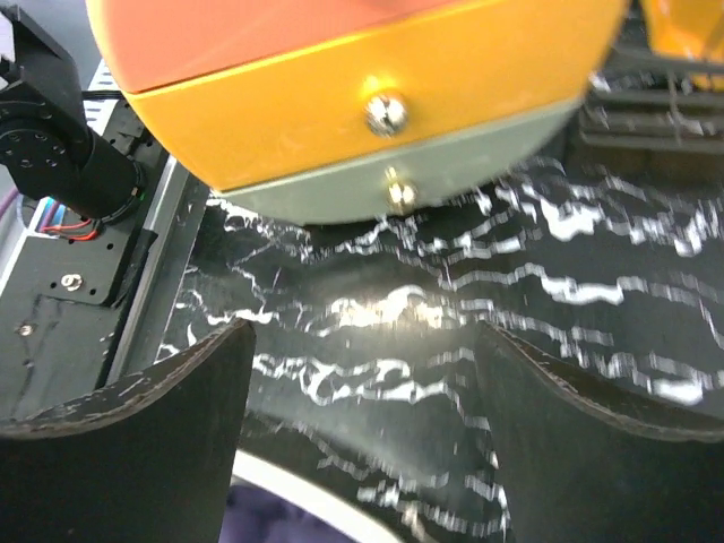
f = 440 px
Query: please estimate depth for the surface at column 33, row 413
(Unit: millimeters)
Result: 338 millimeters
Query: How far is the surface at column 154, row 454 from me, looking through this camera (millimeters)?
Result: 81 millimeters
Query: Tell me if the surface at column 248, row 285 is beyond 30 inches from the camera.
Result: no
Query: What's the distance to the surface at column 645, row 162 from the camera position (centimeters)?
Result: 32.4 centimeters
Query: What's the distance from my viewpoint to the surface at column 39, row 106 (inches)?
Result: 10.5 inches
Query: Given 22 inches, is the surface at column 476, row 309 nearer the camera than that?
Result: yes
